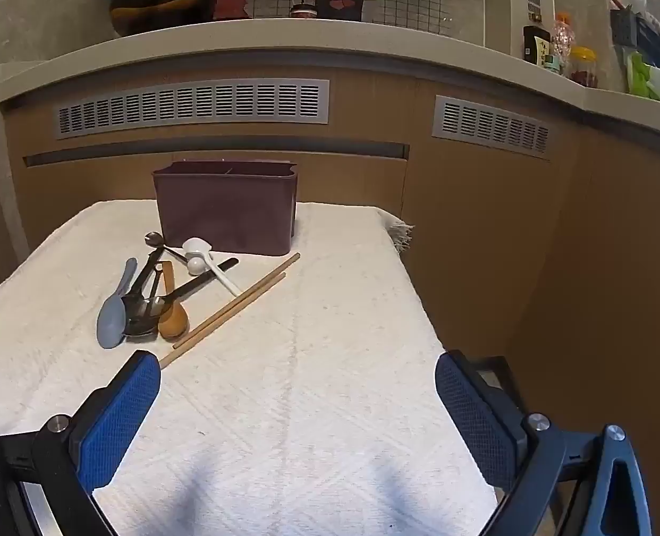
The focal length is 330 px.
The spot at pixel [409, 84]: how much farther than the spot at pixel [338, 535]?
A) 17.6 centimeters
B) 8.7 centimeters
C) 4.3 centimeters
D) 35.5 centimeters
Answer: D)
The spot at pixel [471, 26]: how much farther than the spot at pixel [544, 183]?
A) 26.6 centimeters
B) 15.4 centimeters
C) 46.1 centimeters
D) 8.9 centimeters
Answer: A)
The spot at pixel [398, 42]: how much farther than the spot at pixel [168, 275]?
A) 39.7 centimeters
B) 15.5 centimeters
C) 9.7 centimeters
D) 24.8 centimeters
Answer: C)
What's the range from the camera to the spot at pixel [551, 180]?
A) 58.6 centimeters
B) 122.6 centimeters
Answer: A)
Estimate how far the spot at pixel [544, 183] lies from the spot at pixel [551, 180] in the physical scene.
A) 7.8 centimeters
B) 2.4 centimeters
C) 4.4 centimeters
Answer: B)
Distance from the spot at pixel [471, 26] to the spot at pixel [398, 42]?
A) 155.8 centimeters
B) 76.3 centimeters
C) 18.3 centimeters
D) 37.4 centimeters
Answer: B)
